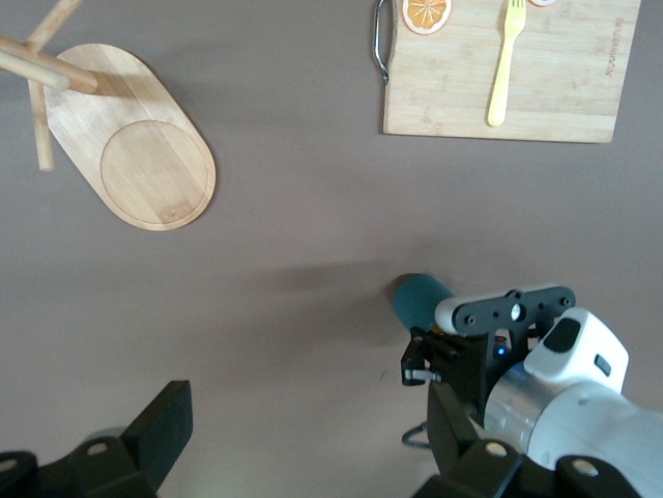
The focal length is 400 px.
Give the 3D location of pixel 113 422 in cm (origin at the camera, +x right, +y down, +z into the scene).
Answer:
(-30.9, 23.6, 55.6)

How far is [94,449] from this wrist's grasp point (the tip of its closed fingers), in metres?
0.080

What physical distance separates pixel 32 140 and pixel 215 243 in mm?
230

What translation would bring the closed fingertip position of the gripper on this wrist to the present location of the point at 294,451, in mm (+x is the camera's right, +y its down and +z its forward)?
(-52, 246, 457)

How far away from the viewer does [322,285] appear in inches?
21.89

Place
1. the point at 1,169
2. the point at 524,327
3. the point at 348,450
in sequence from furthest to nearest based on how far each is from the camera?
the point at 348,450
the point at 1,169
the point at 524,327

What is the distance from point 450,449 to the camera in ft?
0.393

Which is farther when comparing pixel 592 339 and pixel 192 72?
pixel 192 72

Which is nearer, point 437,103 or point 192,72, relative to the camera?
point 192,72

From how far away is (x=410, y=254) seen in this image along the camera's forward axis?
1.861ft

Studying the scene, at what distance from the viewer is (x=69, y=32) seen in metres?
0.428

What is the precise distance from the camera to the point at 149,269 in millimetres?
509

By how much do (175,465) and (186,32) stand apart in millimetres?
585

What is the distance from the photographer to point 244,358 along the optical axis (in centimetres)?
56.5

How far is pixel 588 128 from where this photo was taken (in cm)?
54.8

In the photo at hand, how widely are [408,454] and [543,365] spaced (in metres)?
0.484

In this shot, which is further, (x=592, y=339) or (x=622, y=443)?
(x=592, y=339)

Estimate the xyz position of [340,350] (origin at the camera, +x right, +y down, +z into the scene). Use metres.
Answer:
(0.008, 0.141, 0.587)

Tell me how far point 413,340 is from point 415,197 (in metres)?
0.265

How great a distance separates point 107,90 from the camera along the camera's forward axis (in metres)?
0.438

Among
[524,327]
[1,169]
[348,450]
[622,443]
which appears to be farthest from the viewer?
[348,450]

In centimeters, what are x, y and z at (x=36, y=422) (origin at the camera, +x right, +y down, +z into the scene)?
(-40.2, 22.8, 53.7)

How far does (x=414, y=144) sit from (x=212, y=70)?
26.4cm

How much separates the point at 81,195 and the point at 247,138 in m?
0.207

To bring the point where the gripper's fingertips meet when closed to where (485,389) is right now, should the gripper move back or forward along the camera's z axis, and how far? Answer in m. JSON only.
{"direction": "forward", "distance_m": 0.108}

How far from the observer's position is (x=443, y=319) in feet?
0.858

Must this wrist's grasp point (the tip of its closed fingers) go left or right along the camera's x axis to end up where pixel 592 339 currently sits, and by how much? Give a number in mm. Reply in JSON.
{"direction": "right", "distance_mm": 176}
